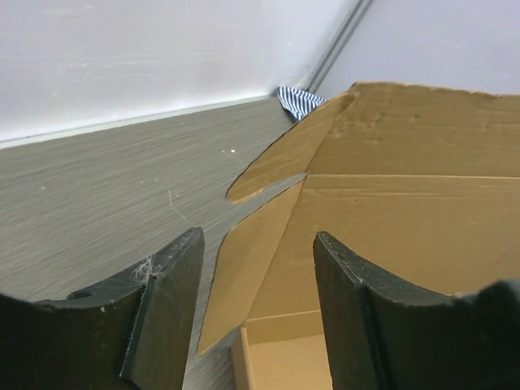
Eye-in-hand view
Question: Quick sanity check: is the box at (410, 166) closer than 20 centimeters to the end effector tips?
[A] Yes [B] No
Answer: A

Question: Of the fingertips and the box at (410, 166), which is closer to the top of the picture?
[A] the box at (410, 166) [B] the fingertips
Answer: A

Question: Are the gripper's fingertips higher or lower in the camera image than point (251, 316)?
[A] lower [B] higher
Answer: B

